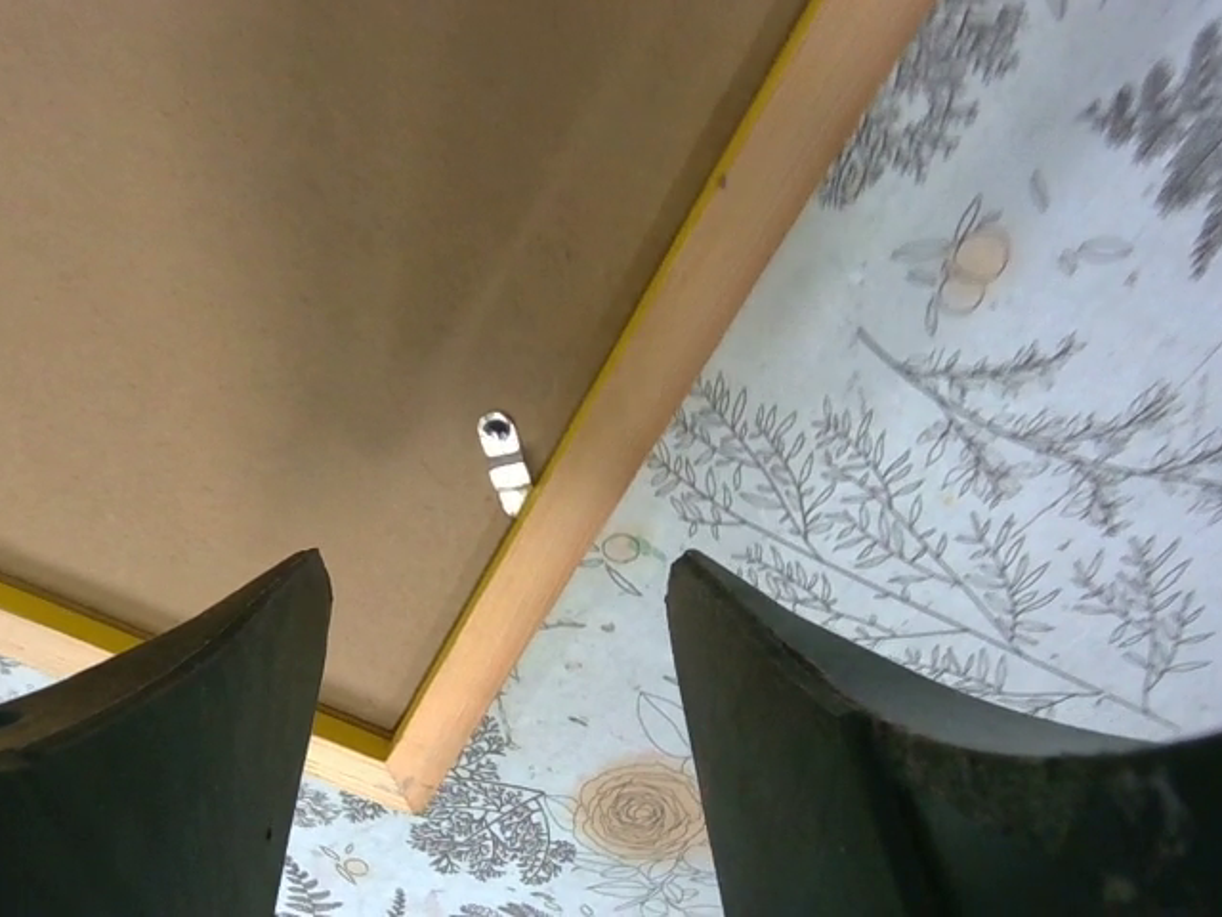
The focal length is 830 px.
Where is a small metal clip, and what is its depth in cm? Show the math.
Pixel: (503, 459)
Edge pixels: (491, 414), (519, 509)
Apparent size = √((519 - 491)² + (509 - 414)²) = 99 px
Real size ≈ 2.2 cm
Depth = focal length × real size / apparent size = 830 × 2.2 / 99 = 18.4 cm
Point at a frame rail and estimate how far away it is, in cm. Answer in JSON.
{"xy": [676, 325], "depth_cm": 15.0}
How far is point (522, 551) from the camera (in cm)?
17.3
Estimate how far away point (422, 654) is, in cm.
20.0
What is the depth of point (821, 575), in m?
0.191
